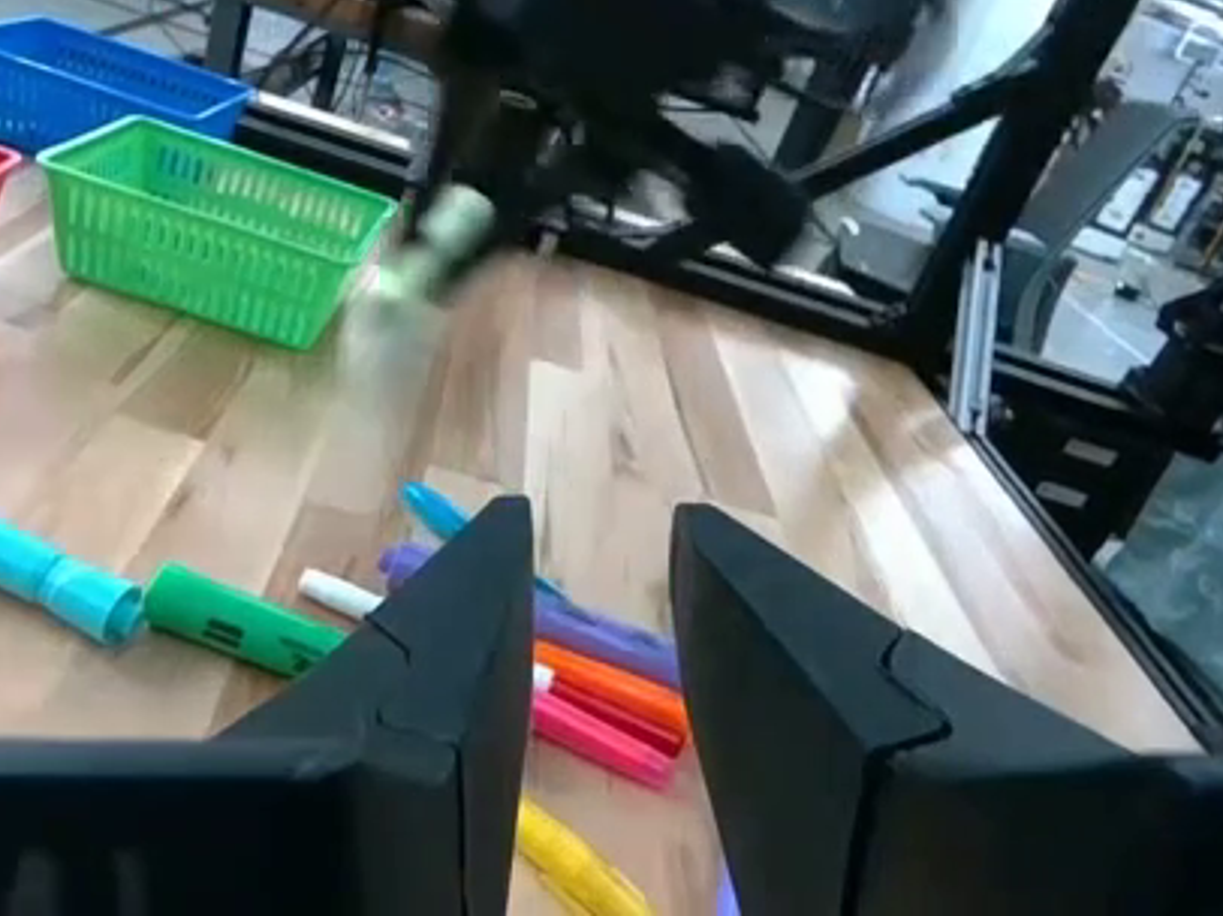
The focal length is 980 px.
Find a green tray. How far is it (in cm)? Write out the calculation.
Position in the image: (206, 227)
Edges: (49, 177), (352, 276)
Size in pixels = √((352 − 49)² + (276 − 177)²) = 319 px
Real size ≈ 14.5 cm
Distance from the camera = focal length × real size / size in pixels = 980 × 14.5 / 319 = 44.5 cm
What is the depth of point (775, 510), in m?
0.506
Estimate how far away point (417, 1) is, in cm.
31.0
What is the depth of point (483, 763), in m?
0.064
